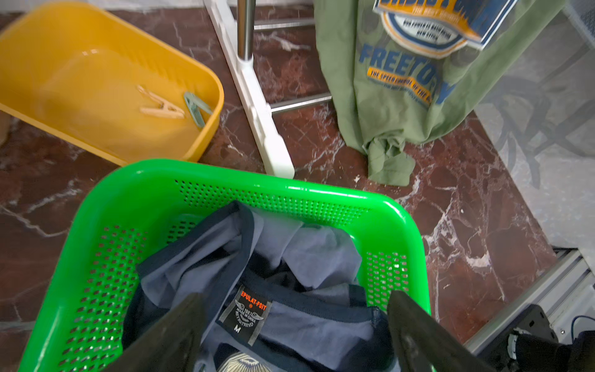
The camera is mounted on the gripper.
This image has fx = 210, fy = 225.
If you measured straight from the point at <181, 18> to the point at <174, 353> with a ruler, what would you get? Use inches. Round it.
19 in
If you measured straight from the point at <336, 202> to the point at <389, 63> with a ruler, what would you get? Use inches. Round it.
9 in
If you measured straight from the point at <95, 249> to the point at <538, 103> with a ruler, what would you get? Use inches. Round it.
33 in
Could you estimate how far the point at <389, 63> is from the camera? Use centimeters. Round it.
33 cm
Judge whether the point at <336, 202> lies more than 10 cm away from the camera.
yes
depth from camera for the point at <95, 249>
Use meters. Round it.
0.19 m
